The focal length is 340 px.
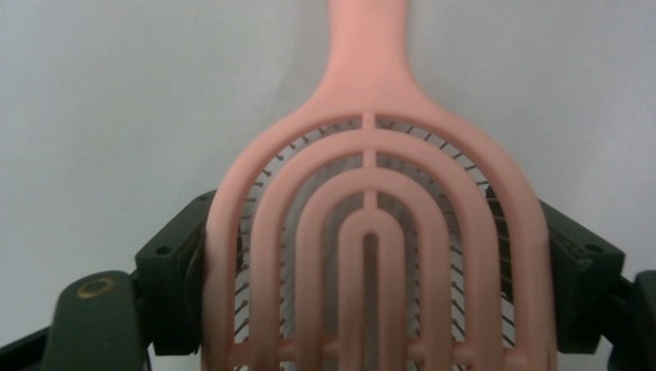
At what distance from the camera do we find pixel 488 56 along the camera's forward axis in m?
0.111

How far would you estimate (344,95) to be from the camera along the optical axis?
0.075 meters

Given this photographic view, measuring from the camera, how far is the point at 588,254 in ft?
0.198

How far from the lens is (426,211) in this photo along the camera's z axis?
69 millimetres

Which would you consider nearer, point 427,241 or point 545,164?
point 427,241

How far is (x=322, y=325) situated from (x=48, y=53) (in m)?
0.129

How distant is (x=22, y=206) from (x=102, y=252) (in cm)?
3.2

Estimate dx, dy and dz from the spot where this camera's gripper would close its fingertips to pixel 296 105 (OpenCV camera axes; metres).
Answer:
(-0.020, -0.034, -0.001)

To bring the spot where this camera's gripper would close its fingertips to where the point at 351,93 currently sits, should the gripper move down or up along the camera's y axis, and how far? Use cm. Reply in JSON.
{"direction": "up", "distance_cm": 2.8}

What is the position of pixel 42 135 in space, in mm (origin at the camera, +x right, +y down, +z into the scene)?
(-98, -17, 115)

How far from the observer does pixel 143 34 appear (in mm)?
113

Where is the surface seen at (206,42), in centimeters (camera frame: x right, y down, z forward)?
(-4.1, -4.8, 11.3)

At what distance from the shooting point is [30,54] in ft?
0.375

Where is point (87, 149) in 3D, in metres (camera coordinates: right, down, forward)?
(-0.083, -0.013, 0.114)

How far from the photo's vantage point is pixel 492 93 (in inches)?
4.36

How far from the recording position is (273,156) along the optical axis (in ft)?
0.242

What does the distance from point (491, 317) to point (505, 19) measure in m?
0.096

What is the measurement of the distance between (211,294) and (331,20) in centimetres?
6.8

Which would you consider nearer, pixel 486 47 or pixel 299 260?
pixel 299 260

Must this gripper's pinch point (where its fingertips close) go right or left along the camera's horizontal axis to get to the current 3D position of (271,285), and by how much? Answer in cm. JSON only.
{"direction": "left", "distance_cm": 2.1}

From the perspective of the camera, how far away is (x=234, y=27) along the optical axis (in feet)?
0.369

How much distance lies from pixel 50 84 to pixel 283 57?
81 mm

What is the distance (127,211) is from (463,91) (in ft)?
0.395

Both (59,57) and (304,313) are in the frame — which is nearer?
(304,313)

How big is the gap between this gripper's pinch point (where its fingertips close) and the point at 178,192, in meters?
0.061
